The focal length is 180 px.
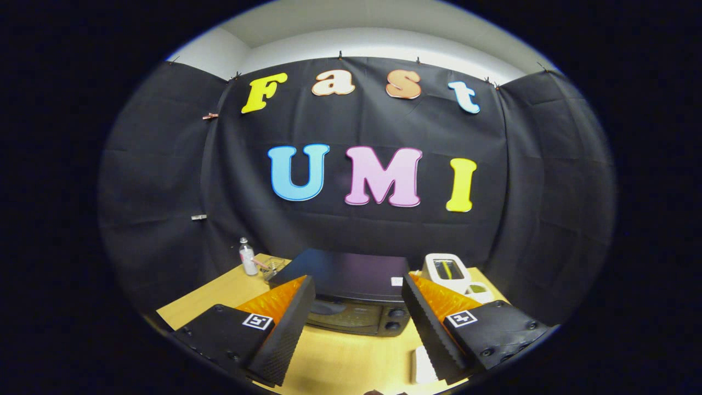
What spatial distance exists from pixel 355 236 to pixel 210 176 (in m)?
0.957

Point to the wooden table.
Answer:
[219, 297]

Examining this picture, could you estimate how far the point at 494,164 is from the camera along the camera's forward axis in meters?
0.767

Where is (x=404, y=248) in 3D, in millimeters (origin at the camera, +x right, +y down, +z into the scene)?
(236, 248, 838)

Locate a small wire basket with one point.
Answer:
(272, 267)

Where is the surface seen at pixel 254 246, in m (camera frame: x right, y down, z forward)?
(-0.573, 0.269, 0.867)

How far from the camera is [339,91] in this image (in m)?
0.762

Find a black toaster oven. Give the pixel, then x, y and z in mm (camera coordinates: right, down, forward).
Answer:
(351, 291), at (-10, 201, 327)

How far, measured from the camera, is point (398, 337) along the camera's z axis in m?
0.330

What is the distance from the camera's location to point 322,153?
31.95 inches

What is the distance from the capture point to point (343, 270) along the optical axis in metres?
0.414

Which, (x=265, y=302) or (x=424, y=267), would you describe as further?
(x=424, y=267)

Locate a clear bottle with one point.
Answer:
[247, 258]

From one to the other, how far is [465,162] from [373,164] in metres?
0.486

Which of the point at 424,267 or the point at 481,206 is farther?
the point at 481,206

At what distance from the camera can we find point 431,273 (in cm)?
43.9

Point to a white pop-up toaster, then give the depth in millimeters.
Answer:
(447, 270), 450 millimeters

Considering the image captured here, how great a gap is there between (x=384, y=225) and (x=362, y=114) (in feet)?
2.050

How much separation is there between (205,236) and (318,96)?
114.8 centimetres

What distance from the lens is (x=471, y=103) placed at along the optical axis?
2.386 feet

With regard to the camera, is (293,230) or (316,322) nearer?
(316,322)

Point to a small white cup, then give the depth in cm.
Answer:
[478, 291], 46.7 cm

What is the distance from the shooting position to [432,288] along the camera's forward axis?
0.350 feet
